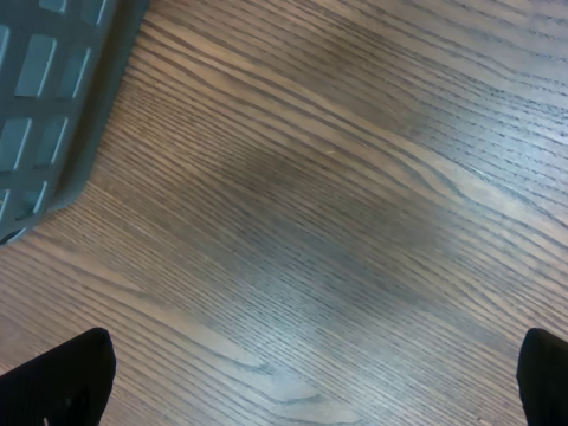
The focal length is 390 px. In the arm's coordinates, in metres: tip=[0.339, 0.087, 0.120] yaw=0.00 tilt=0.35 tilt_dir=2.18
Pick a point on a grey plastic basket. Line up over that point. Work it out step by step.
Grey plastic basket: at (31, 149)
Going straight down, the gripper lands at: (355, 236)
Gap right in the picture ≈ -0.147 m
Gap up in the picture ≈ 0.047 m
Picture right, in the arm's axes = (cos(yaw), sin(yaw)) = (cos(0.00), sin(0.00)) = (1.000, 0.000)
Picture up, in the arm's axes = (-sin(yaw), cos(yaw)) = (0.000, 1.000)
Move = gap right × picture right + gap up × picture up = -0.147 × (1.000, 0.000) + 0.047 × (0.000, 1.000) = (-0.147, 0.047) m
New position = tip + move = (0.339, 0.087) + (-0.147, 0.047) = (0.192, 0.134) m
Length of the move = √((-0.147)² + 0.047²) = 0.154 m
Already lined up (within 0.02 m)? 0.154 ≥ 0.02, so no
